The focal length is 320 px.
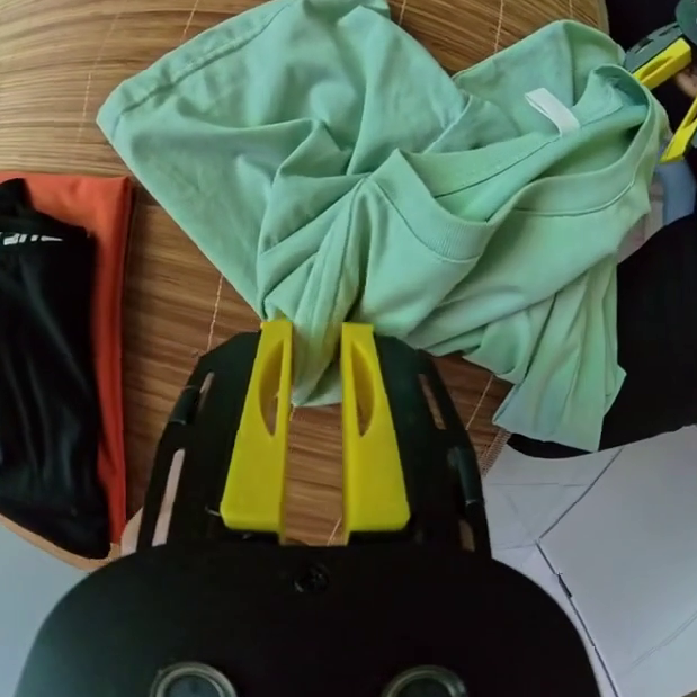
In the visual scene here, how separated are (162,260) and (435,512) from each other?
0.710 feet

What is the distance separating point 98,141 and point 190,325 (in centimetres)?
15.9

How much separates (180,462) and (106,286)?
0.592 feet

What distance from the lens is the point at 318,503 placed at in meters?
0.276

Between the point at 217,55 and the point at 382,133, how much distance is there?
12.7cm

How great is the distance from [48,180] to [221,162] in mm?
144

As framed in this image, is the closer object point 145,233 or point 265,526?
point 265,526

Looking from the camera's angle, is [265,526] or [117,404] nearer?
[265,526]

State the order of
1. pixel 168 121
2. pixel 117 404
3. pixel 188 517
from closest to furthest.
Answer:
pixel 188 517 → pixel 168 121 → pixel 117 404

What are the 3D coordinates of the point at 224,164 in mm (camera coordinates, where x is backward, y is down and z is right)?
(-158, -108, -71)

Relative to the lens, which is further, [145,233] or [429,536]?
[145,233]

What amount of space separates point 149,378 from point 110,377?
31mm

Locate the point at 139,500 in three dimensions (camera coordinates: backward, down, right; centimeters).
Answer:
(-25.7, 16.0, -20.8)

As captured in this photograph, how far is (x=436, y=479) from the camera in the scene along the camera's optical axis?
0.074m

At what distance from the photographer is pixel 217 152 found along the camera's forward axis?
156mm

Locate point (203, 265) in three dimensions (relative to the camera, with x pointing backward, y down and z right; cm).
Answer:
(-19.5, -5.6, -9.7)

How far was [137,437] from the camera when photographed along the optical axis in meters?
0.237

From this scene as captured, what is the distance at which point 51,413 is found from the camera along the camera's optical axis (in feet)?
0.577

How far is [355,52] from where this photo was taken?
140 mm

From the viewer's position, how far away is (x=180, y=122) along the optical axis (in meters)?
0.146

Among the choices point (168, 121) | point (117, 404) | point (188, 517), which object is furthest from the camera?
point (117, 404)

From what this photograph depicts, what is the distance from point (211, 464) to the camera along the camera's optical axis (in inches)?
2.72

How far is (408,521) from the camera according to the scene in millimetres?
66
